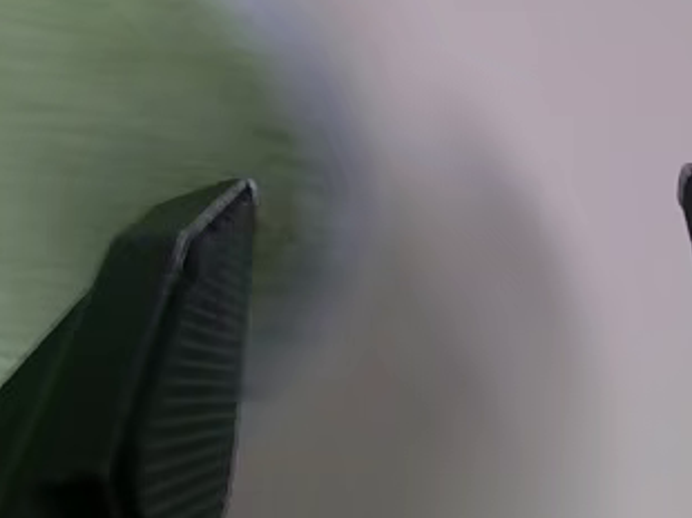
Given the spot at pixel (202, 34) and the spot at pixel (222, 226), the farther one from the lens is the spot at pixel (202, 34).
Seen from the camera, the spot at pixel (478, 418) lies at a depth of 0.144 m.
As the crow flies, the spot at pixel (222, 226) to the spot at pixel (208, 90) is 0.059 m.
